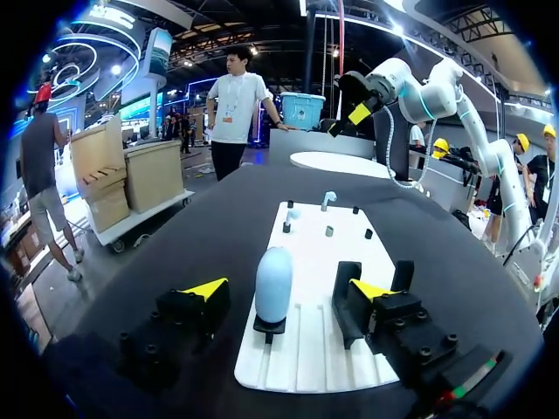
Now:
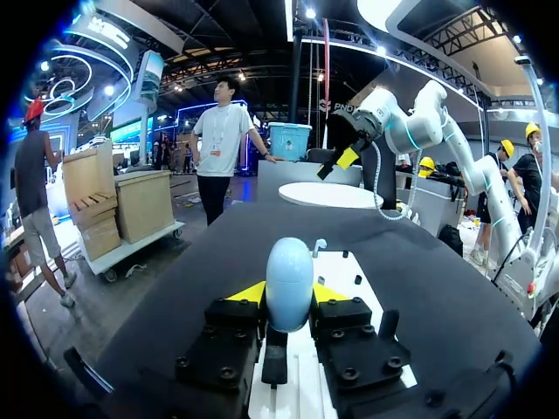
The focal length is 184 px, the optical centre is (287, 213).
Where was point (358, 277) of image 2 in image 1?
[369, 231]
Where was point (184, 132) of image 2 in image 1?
[195, 105]
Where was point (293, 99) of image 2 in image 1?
[306, 74]
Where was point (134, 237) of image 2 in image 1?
[143, 207]
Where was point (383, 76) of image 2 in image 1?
[400, 55]
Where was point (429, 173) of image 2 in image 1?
[442, 154]
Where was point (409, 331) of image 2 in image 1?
[422, 292]
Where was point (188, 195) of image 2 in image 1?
[198, 166]
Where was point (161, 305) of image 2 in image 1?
[159, 253]
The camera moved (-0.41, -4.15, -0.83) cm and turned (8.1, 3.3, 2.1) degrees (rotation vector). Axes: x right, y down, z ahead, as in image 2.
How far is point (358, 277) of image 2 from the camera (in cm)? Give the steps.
Match in image 1: (369, 231)
Lens distortion: too large to triangulate
Estimated depth ≈ 25.8 cm
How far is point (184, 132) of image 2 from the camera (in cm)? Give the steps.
Match in image 1: (195, 105)
Lens distortion: too large to triangulate
Estimated depth ≈ 534.8 cm
